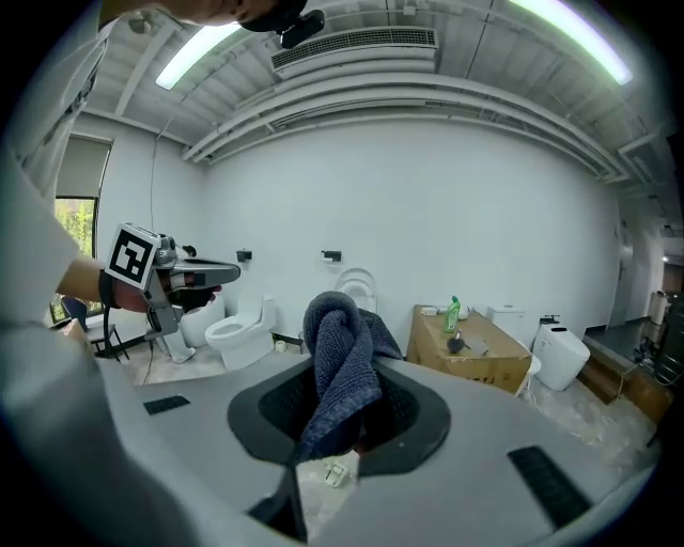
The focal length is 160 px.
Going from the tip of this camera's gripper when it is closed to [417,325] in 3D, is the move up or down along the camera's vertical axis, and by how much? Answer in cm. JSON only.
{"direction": "down", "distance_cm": 35.8}

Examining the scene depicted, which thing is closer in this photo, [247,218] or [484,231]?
[484,231]

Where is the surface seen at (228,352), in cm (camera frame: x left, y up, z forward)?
(109.4, -73.7, 126.2)

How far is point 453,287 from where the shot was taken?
1.311 metres

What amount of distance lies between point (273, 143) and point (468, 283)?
8.600 feet

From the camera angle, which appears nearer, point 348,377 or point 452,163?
point 348,377

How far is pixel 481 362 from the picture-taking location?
570mm

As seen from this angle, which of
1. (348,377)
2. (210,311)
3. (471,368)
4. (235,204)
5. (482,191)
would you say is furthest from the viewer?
(235,204)

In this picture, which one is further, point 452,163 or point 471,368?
point 452,163

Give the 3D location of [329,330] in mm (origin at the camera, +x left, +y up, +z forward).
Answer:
(8, -32, 88)

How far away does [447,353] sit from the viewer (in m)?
0.656

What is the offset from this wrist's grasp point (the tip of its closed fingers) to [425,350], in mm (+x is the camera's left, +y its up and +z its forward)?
(-516, -417, 773)

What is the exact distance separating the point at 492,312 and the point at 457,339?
2.780 ft

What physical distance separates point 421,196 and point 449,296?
950 millimetres

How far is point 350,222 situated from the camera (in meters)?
1.468

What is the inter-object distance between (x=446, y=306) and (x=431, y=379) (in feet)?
5.157

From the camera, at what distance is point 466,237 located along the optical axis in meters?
1.230

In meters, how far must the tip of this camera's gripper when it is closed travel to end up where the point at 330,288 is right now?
1.497

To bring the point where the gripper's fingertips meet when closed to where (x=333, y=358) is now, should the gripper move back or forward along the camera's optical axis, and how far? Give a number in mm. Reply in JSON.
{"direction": "back", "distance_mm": 25}

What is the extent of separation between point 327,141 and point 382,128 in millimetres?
573

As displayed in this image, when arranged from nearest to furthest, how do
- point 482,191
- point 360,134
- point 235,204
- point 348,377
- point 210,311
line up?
point 348,377, point 482,191, point 360,134, point 210,311, point 235,204

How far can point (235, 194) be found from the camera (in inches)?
68.90

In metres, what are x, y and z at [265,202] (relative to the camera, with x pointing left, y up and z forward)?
(0.887, 0.828, 1.655)

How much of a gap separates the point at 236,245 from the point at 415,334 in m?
2.230

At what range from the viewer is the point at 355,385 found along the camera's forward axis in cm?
7.0

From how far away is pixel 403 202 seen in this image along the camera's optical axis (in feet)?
4.365

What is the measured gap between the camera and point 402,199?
4.357ft
